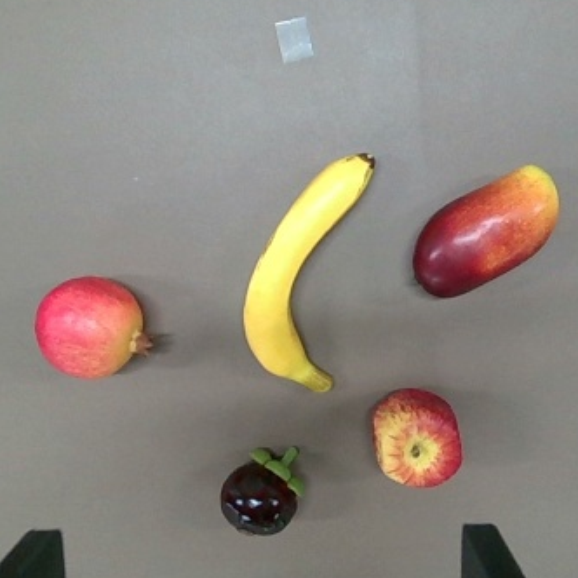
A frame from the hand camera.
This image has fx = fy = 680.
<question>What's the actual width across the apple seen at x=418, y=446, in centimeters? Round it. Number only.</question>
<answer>6</answer>
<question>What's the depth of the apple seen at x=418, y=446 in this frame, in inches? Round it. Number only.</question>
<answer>19</answer>
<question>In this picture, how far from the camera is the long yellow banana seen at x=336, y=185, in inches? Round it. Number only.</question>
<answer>20</answer>
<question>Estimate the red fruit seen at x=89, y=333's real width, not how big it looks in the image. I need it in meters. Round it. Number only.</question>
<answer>0.08</answer>
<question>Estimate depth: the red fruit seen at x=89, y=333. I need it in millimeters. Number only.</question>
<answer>485</answer>
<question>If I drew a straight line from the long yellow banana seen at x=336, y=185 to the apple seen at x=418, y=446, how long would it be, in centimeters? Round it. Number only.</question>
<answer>20</answer>
